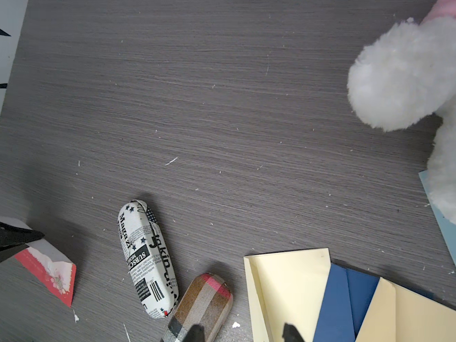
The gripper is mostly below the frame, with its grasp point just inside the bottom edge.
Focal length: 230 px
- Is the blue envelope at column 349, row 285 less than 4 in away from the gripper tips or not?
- No
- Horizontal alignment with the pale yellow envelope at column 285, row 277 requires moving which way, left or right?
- Right
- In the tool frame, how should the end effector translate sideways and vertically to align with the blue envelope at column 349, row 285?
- Right: 11.8 cm / down: 11.2 cm
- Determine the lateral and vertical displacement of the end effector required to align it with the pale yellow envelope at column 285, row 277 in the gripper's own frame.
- Right: 4.6 cm / down: 11.9 cm
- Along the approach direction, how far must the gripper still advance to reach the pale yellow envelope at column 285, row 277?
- Around 16.0 cm
